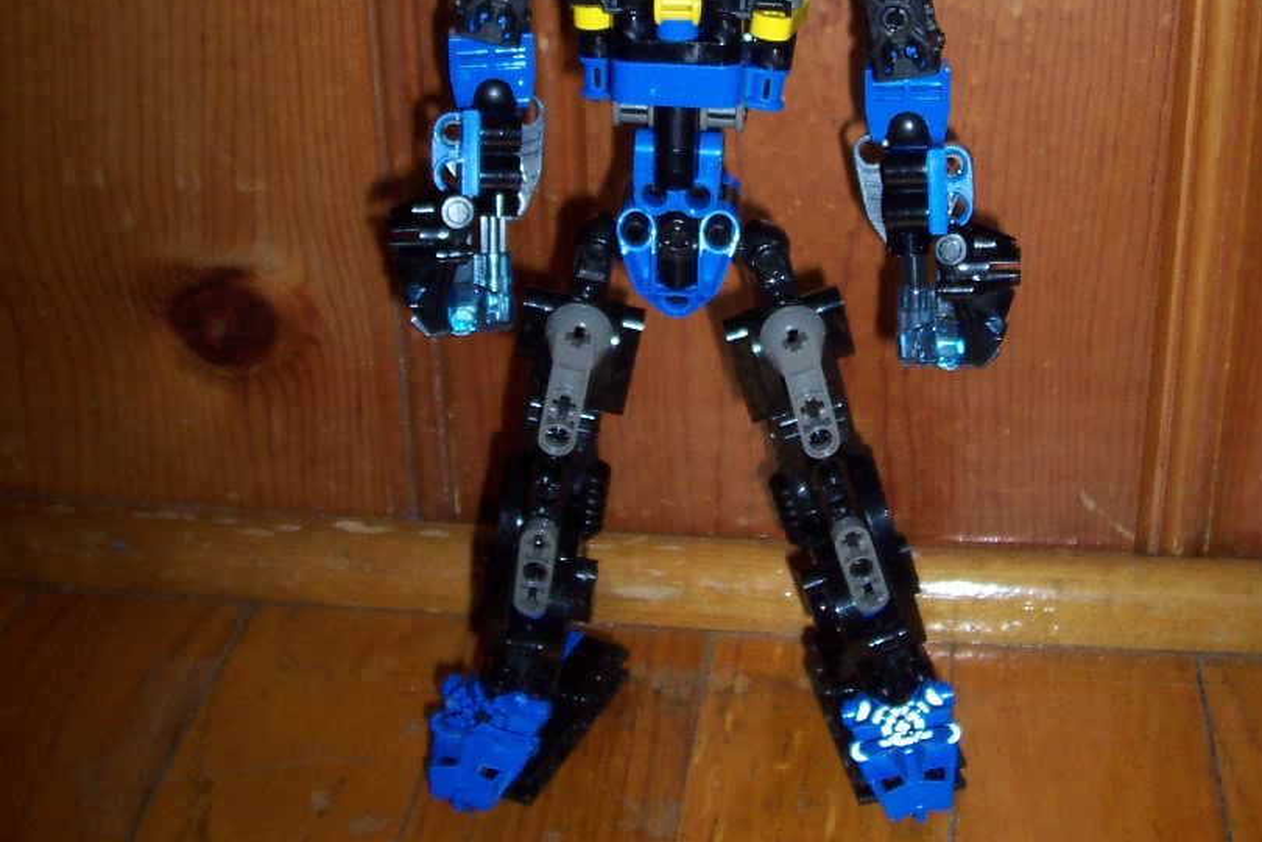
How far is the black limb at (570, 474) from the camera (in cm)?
43.3
